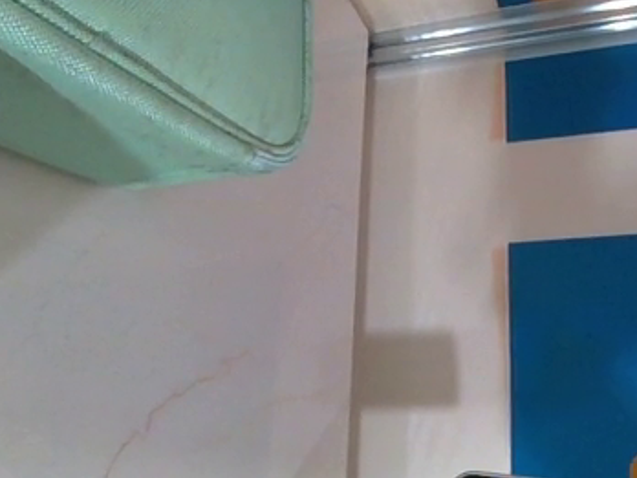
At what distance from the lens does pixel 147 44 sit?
254mm

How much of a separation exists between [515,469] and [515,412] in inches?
2.03

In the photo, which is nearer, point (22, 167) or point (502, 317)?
point (22, 167)

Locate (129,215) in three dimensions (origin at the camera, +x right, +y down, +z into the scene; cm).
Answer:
(-9.4, -1.2, 37.7)

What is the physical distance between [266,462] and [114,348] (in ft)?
0.56

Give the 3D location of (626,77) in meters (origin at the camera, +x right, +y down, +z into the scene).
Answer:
(0.318, -0.167, 0.716)

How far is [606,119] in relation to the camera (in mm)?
710

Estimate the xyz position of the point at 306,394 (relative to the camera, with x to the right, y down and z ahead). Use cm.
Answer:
(-0.8, 11.9, 54.7)

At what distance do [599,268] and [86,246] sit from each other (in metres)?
0.49

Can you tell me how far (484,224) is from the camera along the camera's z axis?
28.52 inches

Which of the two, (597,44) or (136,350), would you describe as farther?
(597,44)

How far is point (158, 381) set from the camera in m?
0.39

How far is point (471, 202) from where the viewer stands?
0.74 m

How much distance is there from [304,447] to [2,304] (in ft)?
0.96

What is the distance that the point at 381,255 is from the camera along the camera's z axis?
2.479 feet

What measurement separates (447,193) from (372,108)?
140mm

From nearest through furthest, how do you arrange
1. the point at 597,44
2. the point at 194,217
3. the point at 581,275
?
the point at 194,217 → the point at 581,275 → the point at 597,44

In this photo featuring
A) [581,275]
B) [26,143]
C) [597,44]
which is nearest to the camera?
[26,143]

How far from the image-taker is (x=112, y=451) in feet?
1.15

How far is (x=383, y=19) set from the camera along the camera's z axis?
789mm

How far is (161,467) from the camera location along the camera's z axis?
383 mm

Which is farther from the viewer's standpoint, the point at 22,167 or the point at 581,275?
the point at 581,275

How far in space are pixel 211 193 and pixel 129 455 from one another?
0.16m
